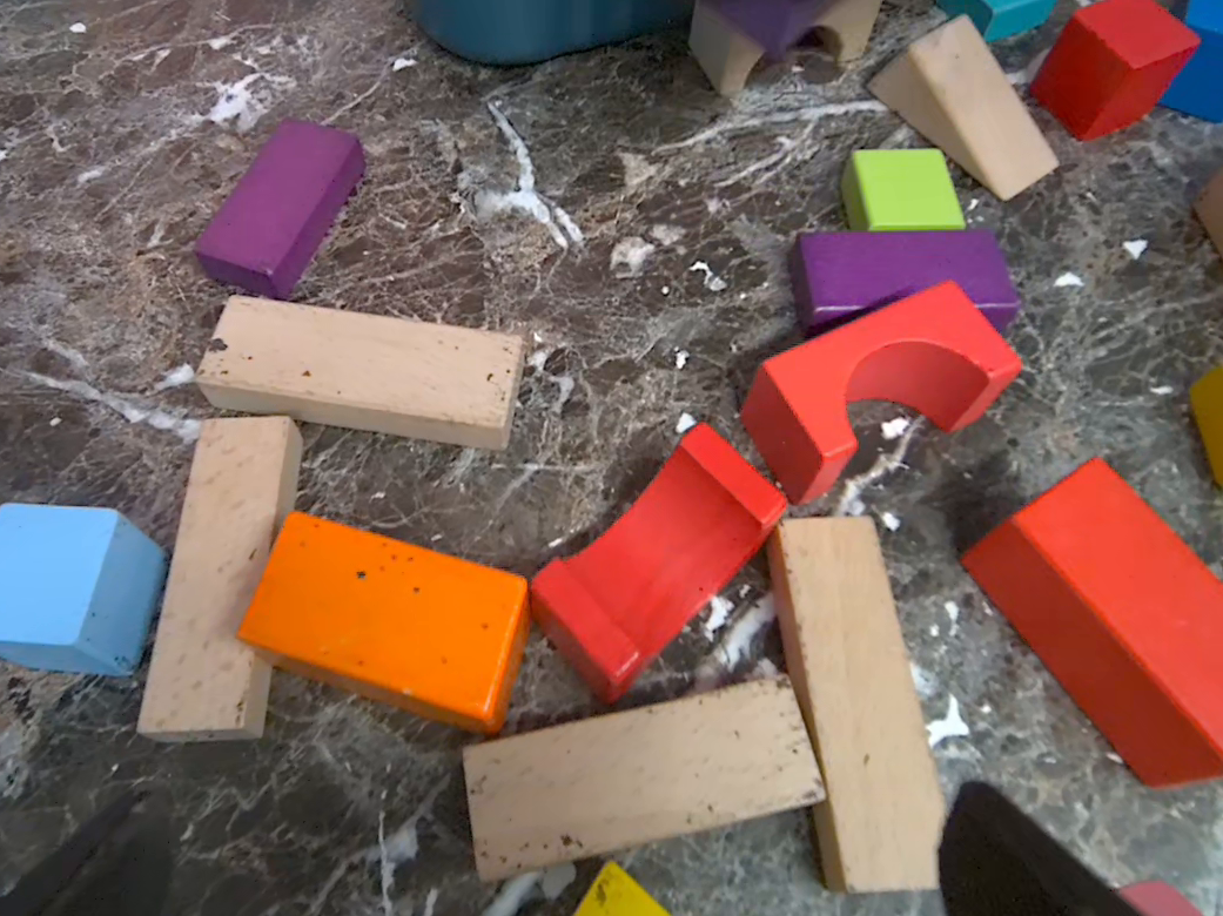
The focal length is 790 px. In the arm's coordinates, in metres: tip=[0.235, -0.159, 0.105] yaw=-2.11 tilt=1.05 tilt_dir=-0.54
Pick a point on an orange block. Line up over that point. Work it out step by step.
Orange block: at (388, 615)
Going straight down, the gripper lands at: (553, 867)
Gap right in the image ≈ -0.036 m
Gap up in the image ≈ 0.044 m
Image right, in the arm's axes = (cos(yaw), sin(yaw)) = (cos(-2.11), sin(-2.11)) = (-0.513, -0.858)
Image up, in the arm's axes = (-sin(yaw), cos(yaw)) = (0.858, -0.513)
Move = gap right × image right + gap up × image up = -0.036 × (-0.513, -0.858) + 0.044 × (0.858, -0.513) = (0.056, 0.008) m
New position = tip + move = (0.235, -0.159) + (0.056, 0.008) = (0.291, -0.151) m
Distance to move = √(0.056² + 0.008²) = 0.057 m
Lined up before moving (within 0.02 m)? 0.057 ≥ 0.02, so no
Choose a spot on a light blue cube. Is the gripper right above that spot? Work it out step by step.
Light blue cube: at (59, 585)
Going straight down, the gripper lands at: (553, 867)
Gap right in the image ≈ -0.110 m
Gap up in the image ≈ 0.051 m
Image right, in the arm's axes = (cos(yaw), sin(yaw)) = (cos(-2.11), sin(-2.11)) = (-0.513, -0.858)
Image up, in the arm's axes = (-sin(yaw), cos(yaw)) = (0.858, -0.513)
Move = gap right × image right + gap up × image up = -0.110 × (-0.513, -0.858) + 0.051 × (0.858, -0.513) = (0.100, 0.068) m
New position = tip + move = (0.235, -0.159) + (0.100, 0.068) = (0.335, -0.091) m
Distance to move = √(0.100² + 0.068²) = 0.121 m
Lined up (within 0.02 m)? 0.121 ≥ 0.02, so no
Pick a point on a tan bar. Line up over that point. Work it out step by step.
Tan bar: at (223, 576)
Going straight down, the gripper lands at: (553, 867)
Gap right in the image ≈ -0.080 m
Gap up in the image ≈ 0.058 m
Image right, in the arm's axes = (cos(yaw), sin(yaw)) = (cos(-2.11), sin(-2.11)) = (-0.513, -0.858)
Image up, in the arm's axes = (-sin(yaw), cos(yaw)) = (0.858, -0.513)
Move = gap right × image right + gap up × image up = -0.080 × (-0.513, -0.858) + 0.058 × (0.858, -0.513) = (0.091, 0.039) m
New position = tip + move = (0.235, -0.159) + (0.091, 0.039) = (0.326, -0.120) m
Distance to move = √(0.091² + 0.039²) = 0.099 m
Lined up before moving (within 0.02 m)? 0.099 ≥ 0.02, so no
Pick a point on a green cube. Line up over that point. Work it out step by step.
Green cube: at (901, 188)
Going straight down, the gripper lands at: (553, 867)
Gap right in the image ≈ 0.111 m
Gap up in the image ≈ 0.173 m
Image right, in the arm's axes = (cos(yaw), sin(yaw)) = (cos(-2.11), sin(-2.11)) = (-0.513, -0.858)
Image up, in the arm's axes = (-sin(yaw), cos(yaw)) = (0.858, -0.513)
Move = gap right × image right + gap up × image up = 0.111 × (-0.513, -0.858) + 0.173 × (0.858, -0.513) = (0.091, -0.184) m
New position = tip + move = (0.235, -0.159) + (0.091, -0.184) = (0.326, -0.343) m
Distance to move = √(0.091² + (-0.184)²) = 0.205 m
Lined up before moving (within 0.02 m)? 0.205 ≥ 0.02, so no
